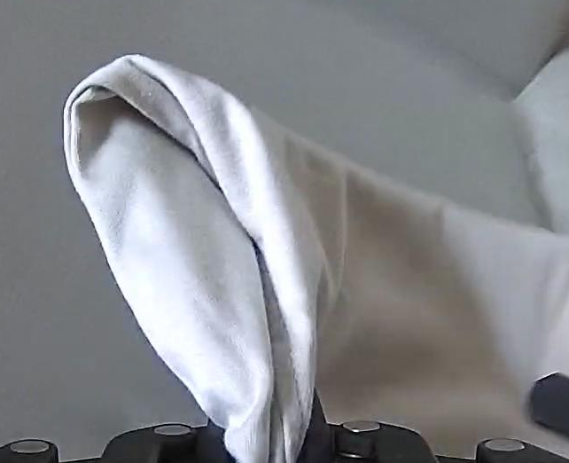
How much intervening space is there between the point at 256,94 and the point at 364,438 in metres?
0.310

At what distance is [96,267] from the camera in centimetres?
24.0

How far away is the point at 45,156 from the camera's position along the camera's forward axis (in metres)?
0.264

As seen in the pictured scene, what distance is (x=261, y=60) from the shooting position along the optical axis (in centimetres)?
42.4

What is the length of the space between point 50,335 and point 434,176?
0.320 m

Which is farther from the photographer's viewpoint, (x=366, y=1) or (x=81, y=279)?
(x=366, y=1)

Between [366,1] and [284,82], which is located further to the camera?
[366,1]

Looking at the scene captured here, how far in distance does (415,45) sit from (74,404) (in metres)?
0.518

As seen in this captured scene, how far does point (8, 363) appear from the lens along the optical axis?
0.194 metres

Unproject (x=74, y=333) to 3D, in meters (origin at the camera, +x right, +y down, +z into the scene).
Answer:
(-0.072, 0.035, 0.215)

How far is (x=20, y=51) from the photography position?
0.299m

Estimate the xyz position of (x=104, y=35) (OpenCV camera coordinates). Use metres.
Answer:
(-0.100, -0.109, 0.346)

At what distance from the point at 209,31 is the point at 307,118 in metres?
0.086

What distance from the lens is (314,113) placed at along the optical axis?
16.48 inches

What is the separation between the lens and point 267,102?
0.393m

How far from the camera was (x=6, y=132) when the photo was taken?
0.852ft
